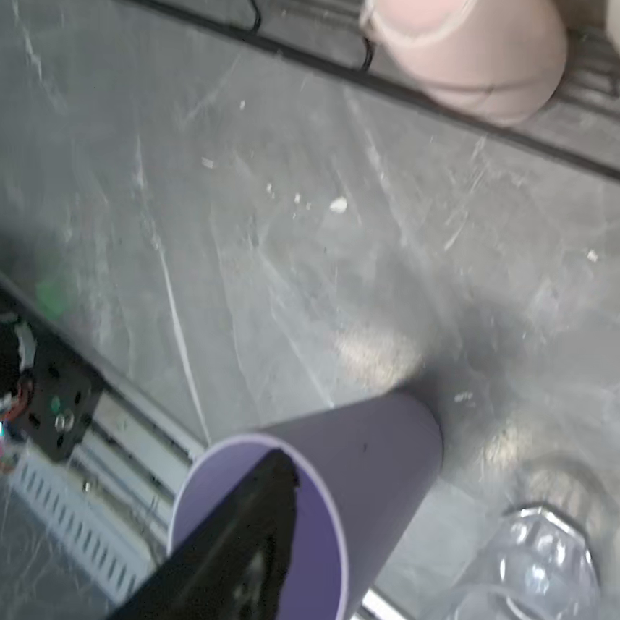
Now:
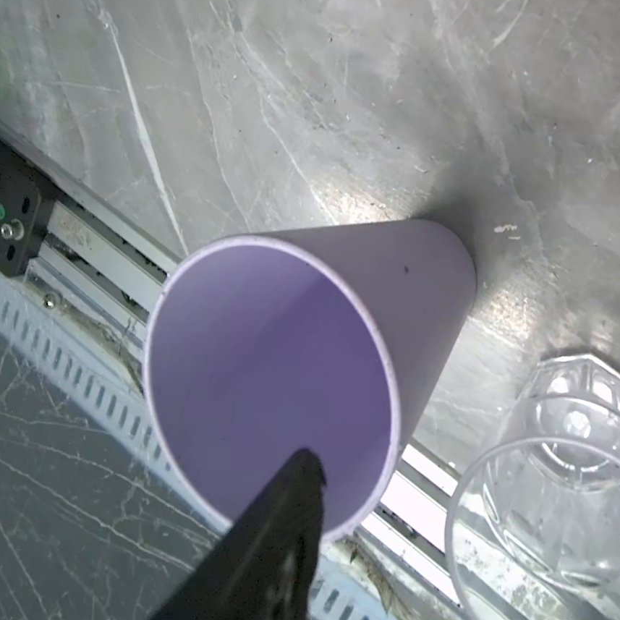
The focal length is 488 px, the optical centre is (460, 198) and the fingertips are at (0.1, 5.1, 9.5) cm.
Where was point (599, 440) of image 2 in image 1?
[556, 596]
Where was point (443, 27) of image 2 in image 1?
[407, 237]
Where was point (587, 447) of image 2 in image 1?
[547, 604]
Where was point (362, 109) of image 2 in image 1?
[349, 303]
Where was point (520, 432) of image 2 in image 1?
[480, 579]
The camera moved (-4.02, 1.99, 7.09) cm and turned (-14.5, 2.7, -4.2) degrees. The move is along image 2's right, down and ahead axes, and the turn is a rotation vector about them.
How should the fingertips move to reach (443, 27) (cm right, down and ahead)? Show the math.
In image 1: (407, 237)
Lens distortion: small, but non-square pixels can throw off triangulation
Estimated depth ~ 24.5 cm
Right of the camera ~ -0.9 cm
Down from the camera ~ -8.0 cm
Offset = (right, down, depth) - fingertips = (-0.9, -8.0, 24.5) - (0.1, 5.1, 9.5) = (-1.0, -13.1, 15.0) cm
If I closed now, would that point be between the fingertips? no
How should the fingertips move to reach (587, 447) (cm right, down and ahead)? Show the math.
In image 1: (547, 604)
Lens distortion: small
With the camera's turn undone = (547, 604) rotated by (14.5, -2.7, 4.2) degrees = (491, 430)
Parallax in x = 491 - 587 = -96 px
Pixels from centre = 491 - 460 = 31 px
Depth = (focal length * move right - pixels from centre * move ahead) / parallax = (488 * (-4.02) - 31 * 7.09) / (-96) = (-1961.76 - 219.79) / (-96) = -2181.55 / (-96) = 22.7 cm
Right of the camera ~ 5.9 cm
Down from the camera ~ 10.8 cm
Offset = (right, down, depth) - fingertips = (5.9, 10.8, 22.7) - (0.1, 5.1, 9.5) = (5.8, 5.7, 13.2) cm
If I closed now, would that point be between the fingertips? no
